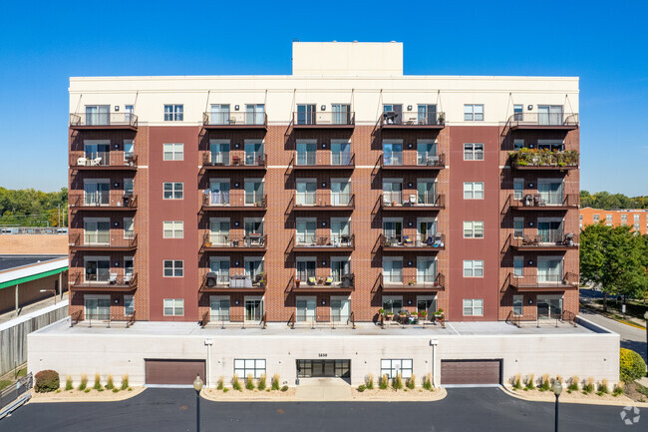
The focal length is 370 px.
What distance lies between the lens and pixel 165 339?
26656mm

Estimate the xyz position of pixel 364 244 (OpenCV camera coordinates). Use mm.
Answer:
(3311, 2371, 30562)

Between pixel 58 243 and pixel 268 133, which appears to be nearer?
pixel 268 133

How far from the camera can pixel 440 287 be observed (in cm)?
2958

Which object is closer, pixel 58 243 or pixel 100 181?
pixel 100 181

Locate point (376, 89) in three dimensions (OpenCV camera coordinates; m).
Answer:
(4.23, -10.23, 30.12)

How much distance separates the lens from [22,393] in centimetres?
2470

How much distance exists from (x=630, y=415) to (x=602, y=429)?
325 cm

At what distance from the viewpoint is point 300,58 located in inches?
1247

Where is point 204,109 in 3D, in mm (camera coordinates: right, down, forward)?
(-9690, -8677, 30312)

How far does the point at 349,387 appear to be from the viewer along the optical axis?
87.1 ft

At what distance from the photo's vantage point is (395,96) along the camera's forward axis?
30.2 meters

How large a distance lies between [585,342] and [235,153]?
29.8m

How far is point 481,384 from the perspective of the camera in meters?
27.0

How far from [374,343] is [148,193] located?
70.4ft

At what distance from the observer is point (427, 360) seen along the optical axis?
26812mm

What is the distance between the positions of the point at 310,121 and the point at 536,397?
84.7 ft

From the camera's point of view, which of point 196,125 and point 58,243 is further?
point 58,243

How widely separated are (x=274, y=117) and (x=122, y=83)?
1284 centimetres

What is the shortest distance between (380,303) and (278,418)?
12038 mm

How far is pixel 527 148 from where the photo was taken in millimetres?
30703
